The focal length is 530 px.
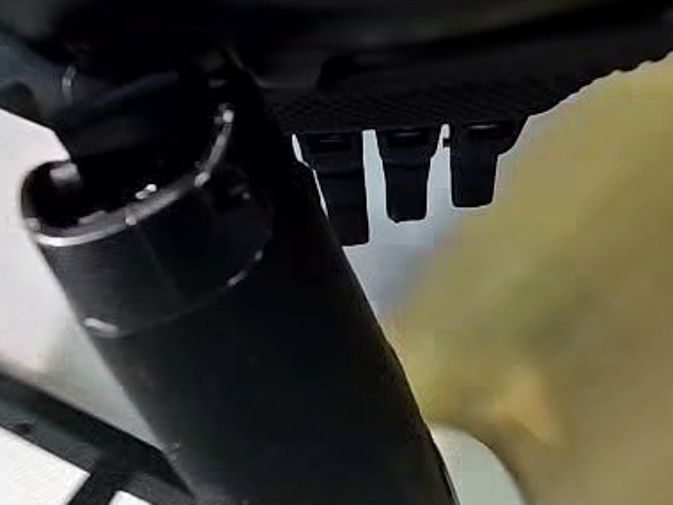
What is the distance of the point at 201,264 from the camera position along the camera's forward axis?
2.21 inches

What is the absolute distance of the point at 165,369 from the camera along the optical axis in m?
0.061

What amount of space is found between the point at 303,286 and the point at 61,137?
0.098 feet

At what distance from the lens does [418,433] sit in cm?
8.3

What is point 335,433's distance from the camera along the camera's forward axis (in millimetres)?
71

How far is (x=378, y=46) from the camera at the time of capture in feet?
0.179

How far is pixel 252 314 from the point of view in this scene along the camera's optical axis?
2.37 inches

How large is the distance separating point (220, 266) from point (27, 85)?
28mm

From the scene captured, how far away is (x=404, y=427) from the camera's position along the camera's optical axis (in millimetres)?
79

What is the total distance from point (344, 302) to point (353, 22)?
0.109 ft

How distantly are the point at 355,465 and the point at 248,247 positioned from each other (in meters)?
0.037

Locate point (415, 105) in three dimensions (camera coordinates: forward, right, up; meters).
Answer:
(0.074, 0.011, 0.020)

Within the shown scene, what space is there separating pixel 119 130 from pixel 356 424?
47 millimetres

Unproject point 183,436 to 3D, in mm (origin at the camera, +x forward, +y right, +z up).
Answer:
(67, -19, -23)

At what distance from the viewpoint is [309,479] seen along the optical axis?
73 millimetres

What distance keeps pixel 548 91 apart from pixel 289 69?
0.036 meters

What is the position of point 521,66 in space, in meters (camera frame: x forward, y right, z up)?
(0.059, 0.020, 0.021)

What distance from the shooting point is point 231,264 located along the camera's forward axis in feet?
0.188
